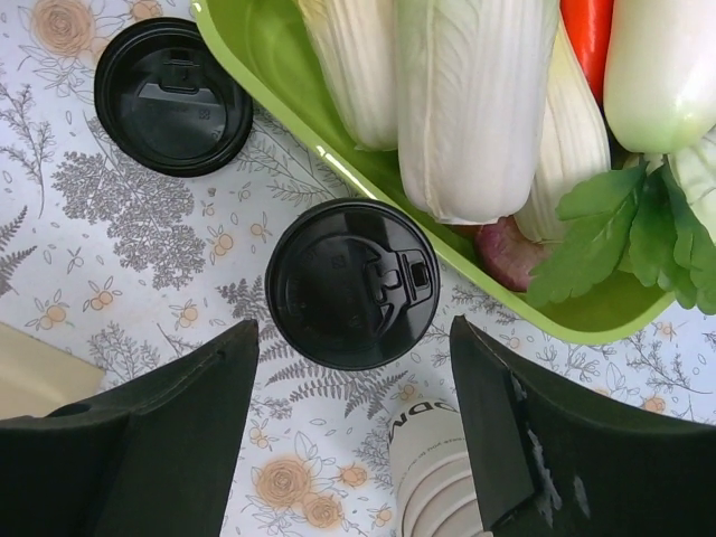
To get closer to the lid at (170, 106), which way should the gripper slide sideways in the camera's view, left or right?

left

Which way, left or right, is the wrong direction to pan the camera to centre the lid at (170, 106)?

right

